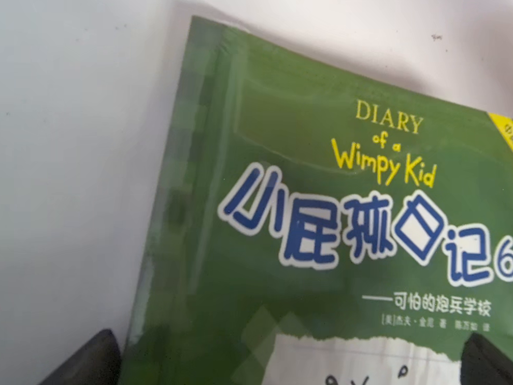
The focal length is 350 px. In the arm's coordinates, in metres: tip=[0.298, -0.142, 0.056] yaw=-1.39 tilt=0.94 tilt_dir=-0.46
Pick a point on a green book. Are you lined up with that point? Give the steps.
Green book: pixel (342, 228)
Spot straight below the gripper: (276, 339)
Offset right in the image ≈ 0.022 m
Offset up in the image ≈ 0.030 m
Image right, in the arm's axes = (cos(yaw), sin(yaw)) = (cos(-1.39), sin(-1.39)) = (0.180, -0.984)
Image up, in the arm's axes = (-sin(yaw), cos(yaw)) = (0.984, 0.180)
Move = offset right × image right + offset up × image up = 0.022 × (0.180, -0.984) + 0.030 × (0.984, 0.180) = (0.033, -0.016) m
Goal = tip + move = (0.298, -0.142) + (0.033, -0.016) = (0.331, -0.158) m
Distance to move = √(0.033² + (-0.016)²) = 0.037 m
Lined up (within 0.02 m)? 0.037 ≥ 0.02, so no
